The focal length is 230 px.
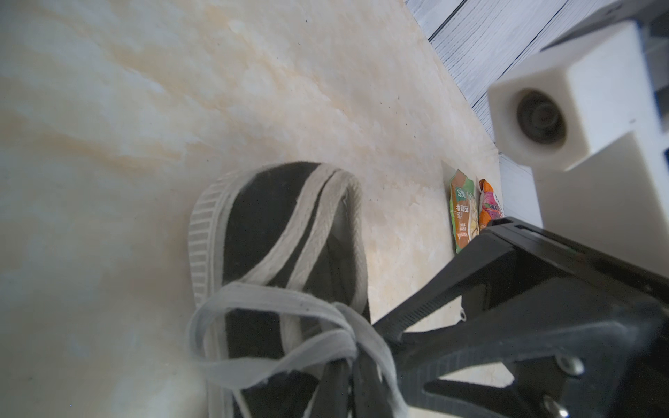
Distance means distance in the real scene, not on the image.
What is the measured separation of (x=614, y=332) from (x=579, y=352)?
0.40 inches

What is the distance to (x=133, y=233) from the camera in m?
0.108

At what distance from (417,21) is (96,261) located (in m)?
0.519

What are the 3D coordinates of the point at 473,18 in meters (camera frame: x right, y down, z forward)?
(0.225, -0.329, 0.404)

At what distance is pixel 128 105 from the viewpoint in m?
0.112

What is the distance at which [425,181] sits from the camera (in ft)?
1.079

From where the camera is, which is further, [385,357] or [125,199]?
[125,199]

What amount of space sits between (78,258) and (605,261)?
0.672 ft

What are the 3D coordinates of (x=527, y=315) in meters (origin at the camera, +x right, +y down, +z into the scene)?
(0.061, 0.029, 0.077)

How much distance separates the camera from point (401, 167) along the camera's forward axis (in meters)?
0.289

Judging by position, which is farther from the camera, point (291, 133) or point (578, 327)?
point (291, 133)

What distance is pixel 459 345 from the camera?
81 millimetres

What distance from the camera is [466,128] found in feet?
1.665

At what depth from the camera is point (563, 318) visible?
0.071 meters

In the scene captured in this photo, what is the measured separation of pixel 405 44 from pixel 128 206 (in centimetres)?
38.1

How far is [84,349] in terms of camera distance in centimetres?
9.4

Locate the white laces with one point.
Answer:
(274, 300)

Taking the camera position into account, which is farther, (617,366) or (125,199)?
(125,199)
